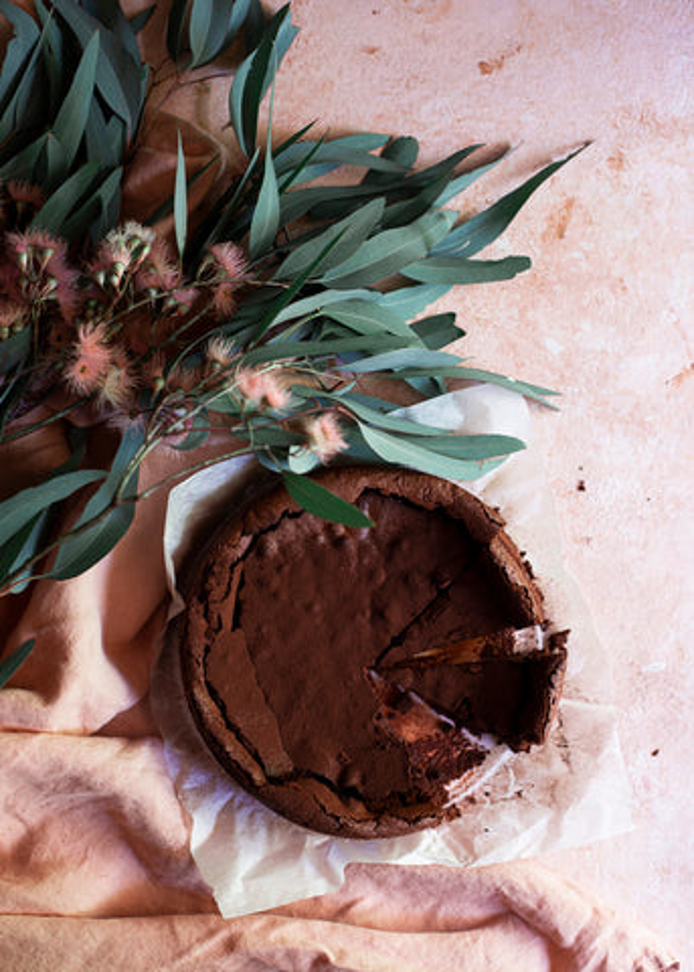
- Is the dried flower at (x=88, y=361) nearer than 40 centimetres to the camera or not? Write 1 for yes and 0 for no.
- 0
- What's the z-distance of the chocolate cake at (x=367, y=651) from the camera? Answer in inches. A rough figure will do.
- About 31 inches
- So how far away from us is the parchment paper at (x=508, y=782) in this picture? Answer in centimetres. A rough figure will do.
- About 84 centimetres
